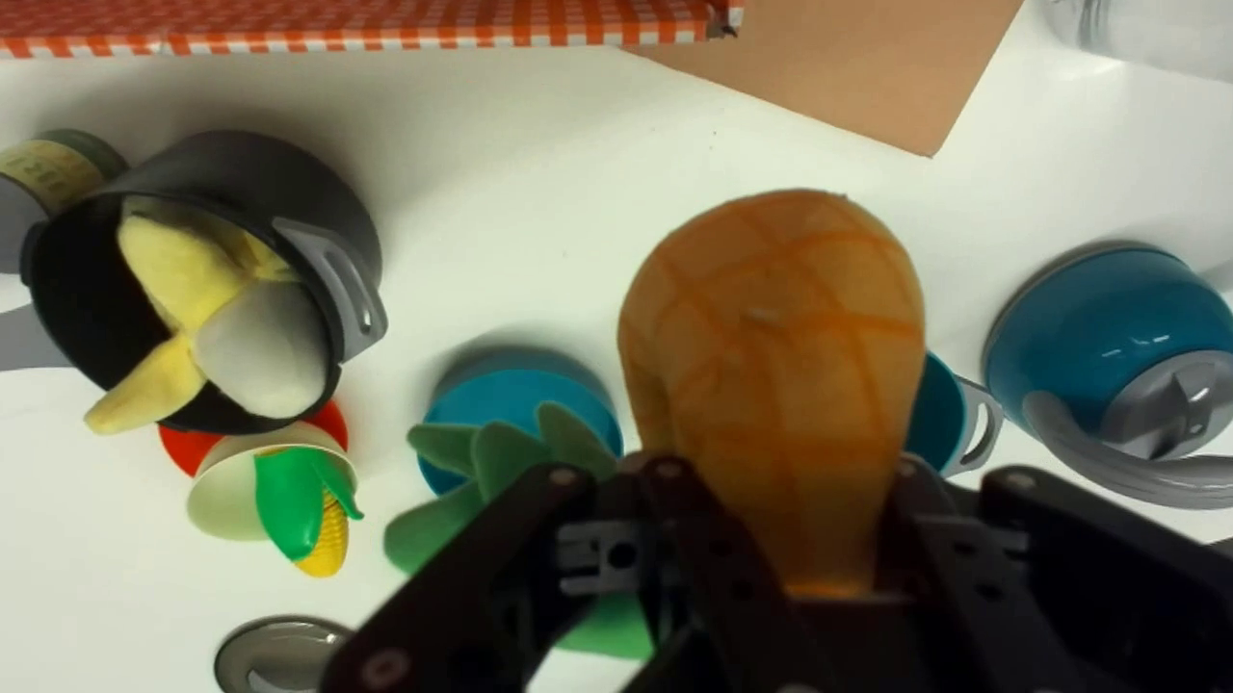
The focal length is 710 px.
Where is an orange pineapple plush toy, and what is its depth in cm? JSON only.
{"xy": [773, 335], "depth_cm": 12.3}
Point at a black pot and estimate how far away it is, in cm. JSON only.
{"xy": [237, 174], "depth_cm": 26.9}
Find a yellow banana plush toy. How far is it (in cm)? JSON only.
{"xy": [224, 292], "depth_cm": 27.8}
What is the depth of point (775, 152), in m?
0.35
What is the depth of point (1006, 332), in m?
0.40
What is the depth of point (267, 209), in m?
0.26
